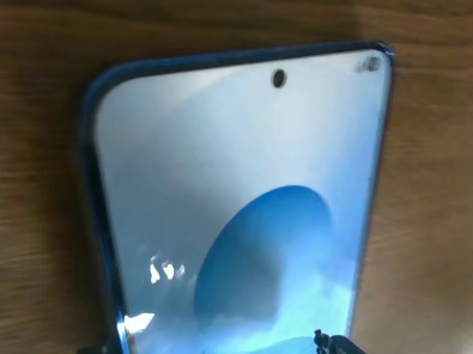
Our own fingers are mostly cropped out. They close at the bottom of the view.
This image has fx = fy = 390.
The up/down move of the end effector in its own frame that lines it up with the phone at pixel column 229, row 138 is 5.1 cm up.
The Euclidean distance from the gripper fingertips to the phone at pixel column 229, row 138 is 5.2 cm.
